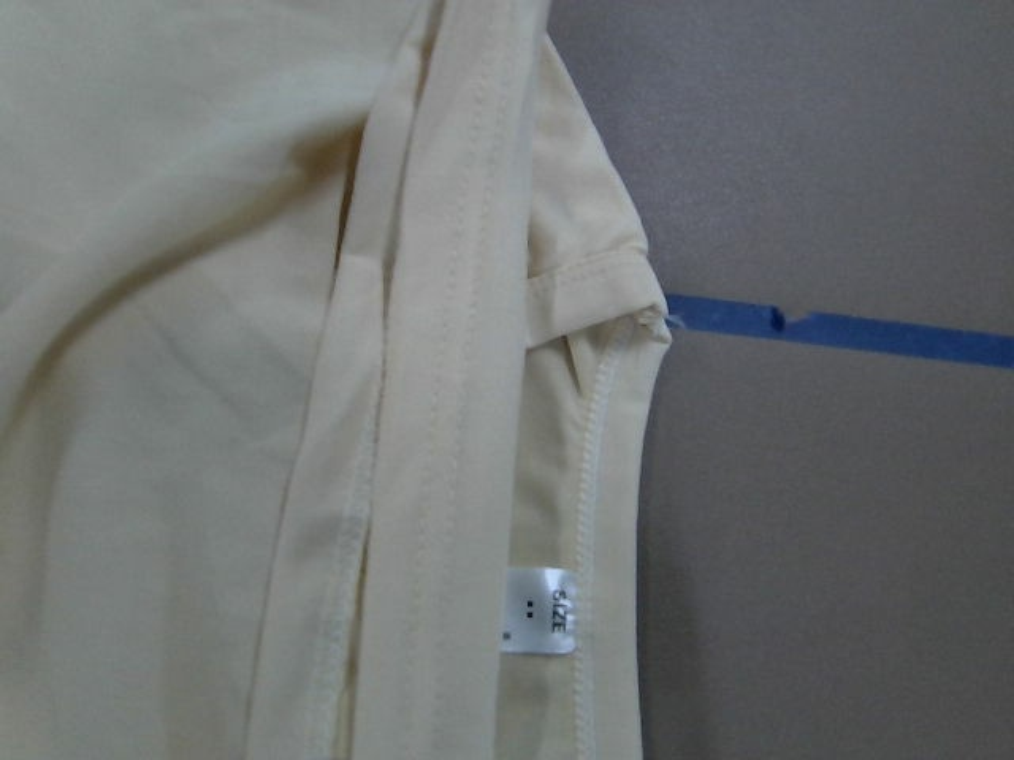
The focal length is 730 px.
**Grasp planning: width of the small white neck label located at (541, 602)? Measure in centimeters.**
1.7 cm

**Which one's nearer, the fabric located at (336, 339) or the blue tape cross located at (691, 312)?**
the fabric

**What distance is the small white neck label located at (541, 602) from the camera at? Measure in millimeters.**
177 mm

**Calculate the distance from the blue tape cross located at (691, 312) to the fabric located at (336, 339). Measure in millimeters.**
98 mm

